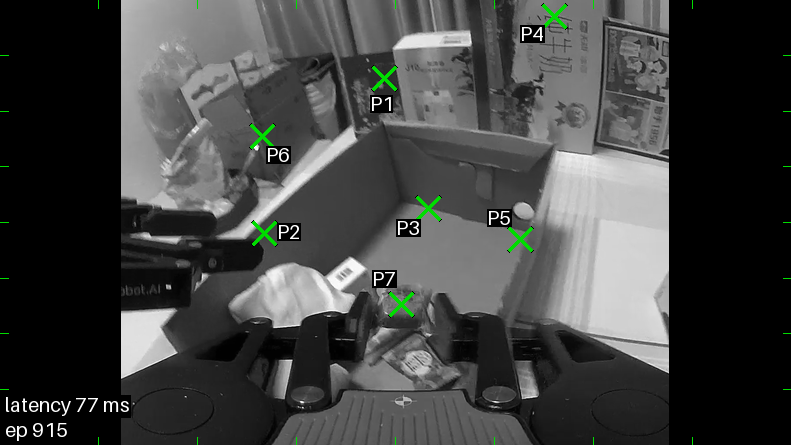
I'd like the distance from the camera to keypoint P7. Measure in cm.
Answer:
13.2
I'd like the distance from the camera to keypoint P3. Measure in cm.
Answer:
44.5
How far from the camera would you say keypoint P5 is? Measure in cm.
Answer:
37.2
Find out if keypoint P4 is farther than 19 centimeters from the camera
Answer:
yep
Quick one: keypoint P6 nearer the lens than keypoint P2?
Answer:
nope
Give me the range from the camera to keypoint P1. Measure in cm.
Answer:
55.1
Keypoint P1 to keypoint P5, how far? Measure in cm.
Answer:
37.3
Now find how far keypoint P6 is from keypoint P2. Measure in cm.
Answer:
95.1
